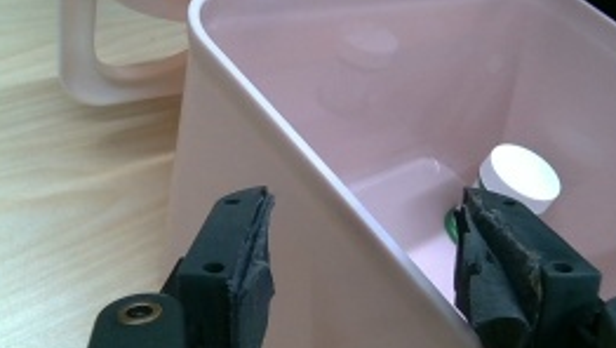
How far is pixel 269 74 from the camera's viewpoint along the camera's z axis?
0.661 ft

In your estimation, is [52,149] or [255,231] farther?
[52,149]

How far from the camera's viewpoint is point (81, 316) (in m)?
0.201

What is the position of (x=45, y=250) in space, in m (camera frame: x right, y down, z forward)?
(-0.110, 0.032, 0.216)

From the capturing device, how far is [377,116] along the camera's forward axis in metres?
0.271

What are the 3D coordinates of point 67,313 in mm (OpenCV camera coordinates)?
(-95, 55, 200)

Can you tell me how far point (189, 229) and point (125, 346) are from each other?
0.122 m

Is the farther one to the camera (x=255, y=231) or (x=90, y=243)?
(x=90, y=243)

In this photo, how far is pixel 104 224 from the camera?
9.20 inches

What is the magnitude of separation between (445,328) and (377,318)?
0.016 metres

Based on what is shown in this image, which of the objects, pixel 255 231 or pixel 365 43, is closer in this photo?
pixel 255 231

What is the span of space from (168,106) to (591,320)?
269 millimetres

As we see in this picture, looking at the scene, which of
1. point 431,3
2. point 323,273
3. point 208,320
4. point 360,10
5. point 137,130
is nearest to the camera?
point 208,320

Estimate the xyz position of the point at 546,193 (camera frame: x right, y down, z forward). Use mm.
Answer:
(121, 10, 254)

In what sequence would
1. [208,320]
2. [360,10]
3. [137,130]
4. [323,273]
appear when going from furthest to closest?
[137,130] → [360,10] → [323,273] → [208,320]

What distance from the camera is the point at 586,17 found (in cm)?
25.4

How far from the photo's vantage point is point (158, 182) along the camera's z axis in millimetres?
261

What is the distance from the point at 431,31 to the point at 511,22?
0.054 m

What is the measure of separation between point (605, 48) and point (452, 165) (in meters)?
0.114

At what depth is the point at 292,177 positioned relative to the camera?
0.342ft

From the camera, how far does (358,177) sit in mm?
303

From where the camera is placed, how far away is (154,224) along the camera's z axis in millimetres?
241

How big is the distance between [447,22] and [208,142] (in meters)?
0.158
